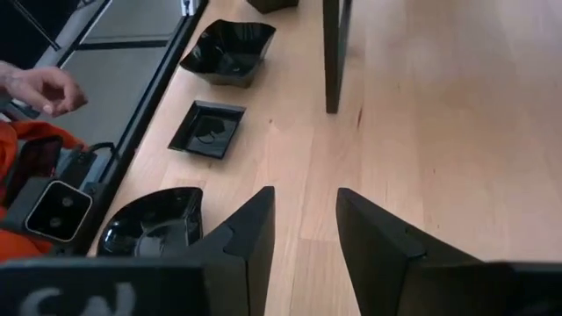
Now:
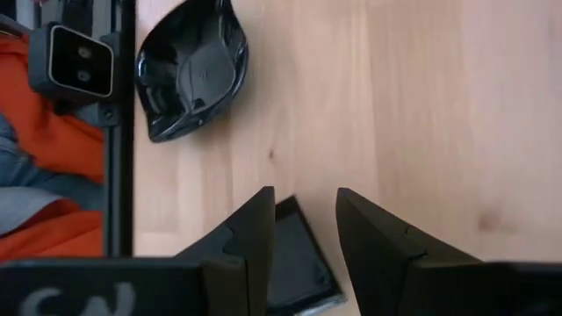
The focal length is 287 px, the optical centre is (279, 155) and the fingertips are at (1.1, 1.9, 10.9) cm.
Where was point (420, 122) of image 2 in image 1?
out of view
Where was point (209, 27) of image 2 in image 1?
[176, 209]
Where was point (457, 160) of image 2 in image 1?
out of view
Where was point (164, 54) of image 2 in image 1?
[132, 233]
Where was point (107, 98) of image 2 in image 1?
[67, 242]
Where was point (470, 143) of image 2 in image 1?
out of view
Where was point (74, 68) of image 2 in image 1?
[50, 216]
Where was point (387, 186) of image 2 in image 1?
out of view
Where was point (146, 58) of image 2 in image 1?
[116, 229]
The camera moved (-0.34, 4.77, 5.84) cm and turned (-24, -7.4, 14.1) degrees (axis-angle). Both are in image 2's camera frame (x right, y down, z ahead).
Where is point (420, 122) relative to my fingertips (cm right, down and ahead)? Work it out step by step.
Match in image 1: out of view, so can't triangulate
Depth by eye ≈ 15.4 cm
Right of the camera = (x − centre x) × depth / focal length = (420 − 279) × 15.4 / 287 = 7.6 cm
Down from the camera = (y − centre y) × depth / focal length = (122 − 155) × 15.4 / 287 = -1.8 cm
From the fingertips = (right, down, depth) − fingertips = (7.6, -1.8, 15.4) − (1.1, 1.9, 10.9) = (6.5, -3.7, 4.5) cm
Would the fingertips close on that exact spot? no
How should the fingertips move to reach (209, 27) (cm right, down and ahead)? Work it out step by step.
Match in image 1: (176, 209)
Lens distortion: small
Corrected for the turn = (176, 209) rotated by (24, 7.4, -14.1) degrees = (218, 107)
Disparity in y = 107 − 27 = 80 px
Pixels from centre = 107 − 155 = -48 px
Depth = (focal length × move down − pixels from centre × move ahead) / disparity = (287 × 4.77 − (-48) × 5.84) / 80 = (1368.99 − (-280.32)) / 80 = 1649.31 / 80 = 20.6 cm
Right of the camera = (x − centre x) × depth / focal length = (209 − 279) × 20.6 / 287 = -5.0 cm
Down from the camera = (y − centre y) × depth / focal length = (27 − 155) × 20.6 / 287 = -9.2 cm
From the fingertips = (right, down, depth) − fingertips = (-5.0, -9.2, 20.6) − (1.1, 1.9, 10.9) = (-6.1, -11.1, 9.7) cm
Would the fingertips close on that exact spot? no
